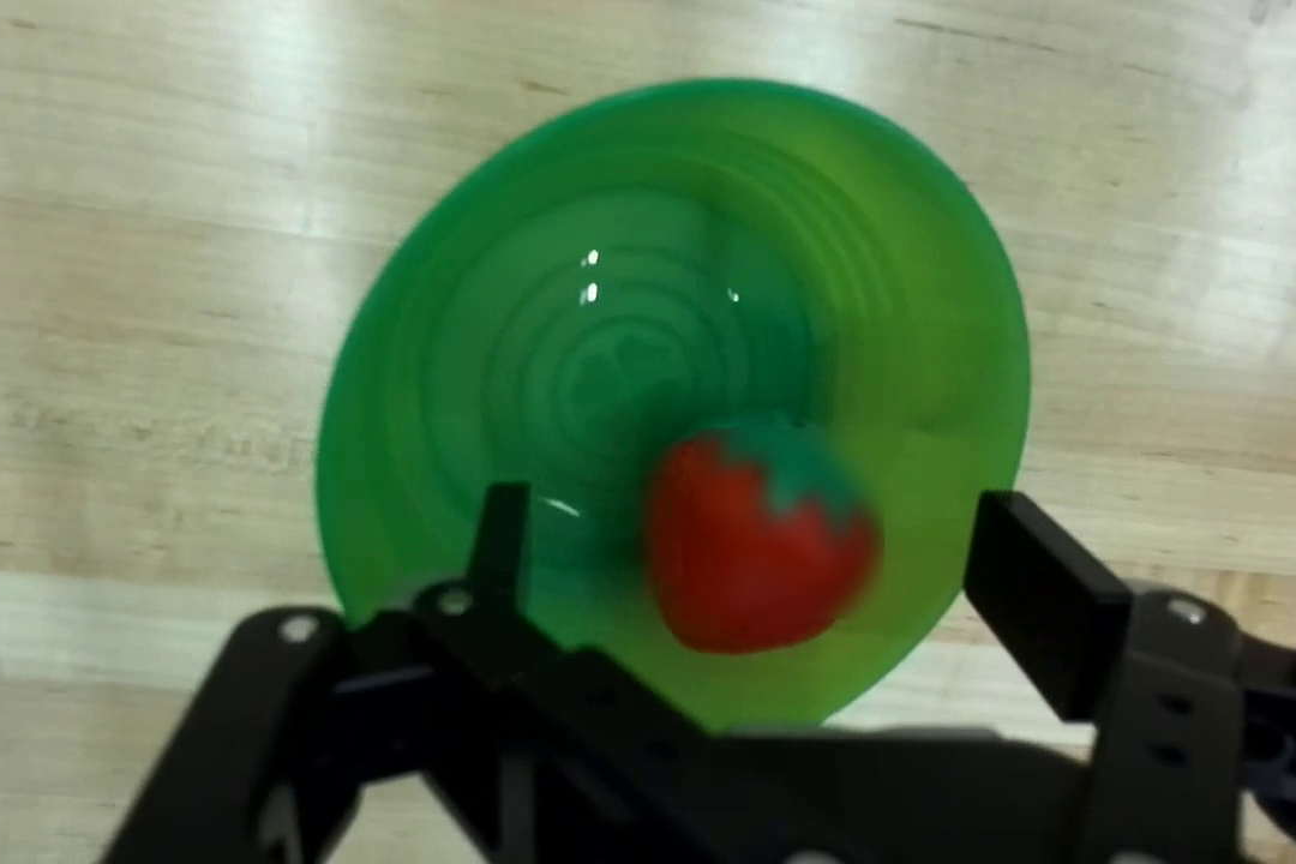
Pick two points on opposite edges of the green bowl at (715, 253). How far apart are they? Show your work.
Actual span ~ 14.8 cm
Edges: (368, 297), (1013, 479)
Apparent span = sqrt((1013 - 368)**2 + (479 - 297)**2) = 670 px
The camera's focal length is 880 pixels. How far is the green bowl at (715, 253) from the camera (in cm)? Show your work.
Distance from the camera = focal length * actual span / apparent span = 880 * 14.8 / 670 = 19.4 cm
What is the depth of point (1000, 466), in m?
0.199
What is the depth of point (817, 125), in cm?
17.2
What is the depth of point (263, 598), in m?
0.197
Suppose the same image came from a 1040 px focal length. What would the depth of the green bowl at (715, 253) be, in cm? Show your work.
Distance from the camera = focal length * actual span / apparent span = 1040 * 14.8 / 670 = 23.0 cm
